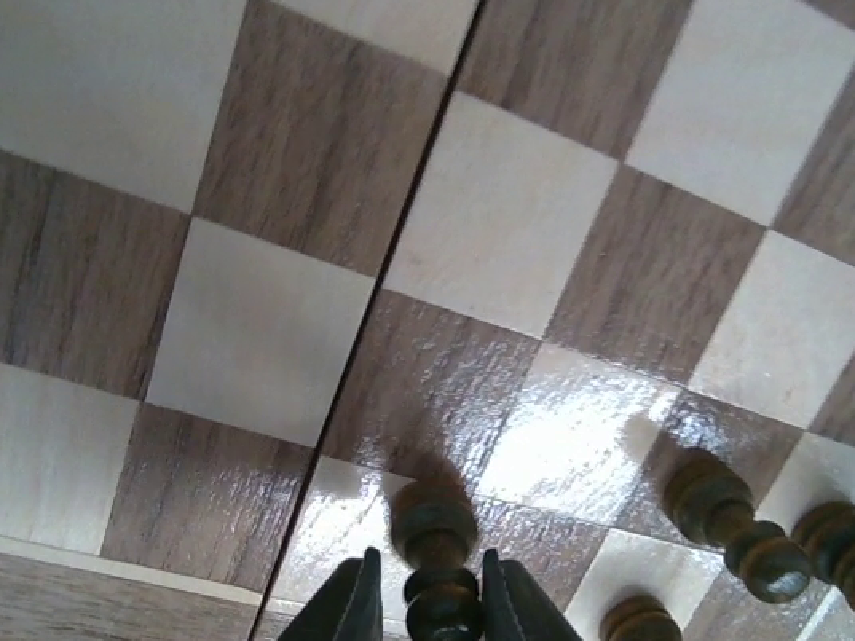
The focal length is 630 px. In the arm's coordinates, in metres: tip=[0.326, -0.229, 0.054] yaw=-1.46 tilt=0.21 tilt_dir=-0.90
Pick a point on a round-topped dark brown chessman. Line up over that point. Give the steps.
Round-topped dark brown chessman: at (642, 640)
Where the gripper would land: (434, 589)
Gap right in the image ≈ 0.043 m
Gap up in the image ≈ -0.028 m
Image right, in the arm's axes = (cos(yaw), sin(yaw)) = (cos(-1.46), sin(-1.46)) = (0.111, -0.994)
Image up, in the arm's axes = (-sin(yaw), cos(yaw)) = (0.994, 0.111)
Move = gap right × image right + gap up × image up = 0.043 × (0.111, -0.994) + (-0.028) × (0.994, 0.111) = (-0.023, -0.046) m
New position = tip + move = (0.326, -0.229) + (-0.023, -0.046) = (0.303, -0.275) m
Distance to move = √((-0.023)² + (-0.046)²) = 0.051 m
Lined up before the move (within 0.02 m)? 0.051 ≥ 0.02, so no
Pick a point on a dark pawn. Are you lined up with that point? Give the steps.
Dark pawn: at (709, 504)
Where the gripper would land: (434, 589)
Gap right in the image ≈ 0.052 m
Gap up in the image ≈ 0.003 m
Image right, in the arm's axes = (cos(yaw), sin(yaw)) = (cos(-1.46), sin(-1.46)) = (0.111, -0.994)
Image up, in the arm's axes = (-sin(yaw), cos(yaw)) = (0.994, 0.111)
Move = gap right × image right + gap up × image up = 0.052 × (0.111, -0.994) + 0.003 × (0.994, 0.111) = (0.009, -0.051) m
New position = tip + move = (0.326, -0.229) + (0.009, -0.051) = (0.335, -0.280) m
Distance to move = √(0.009² + (-0.051)²) = 0.052 m
Lined up (within 0.02 m)? 0.052 ≥ 0.02, so no
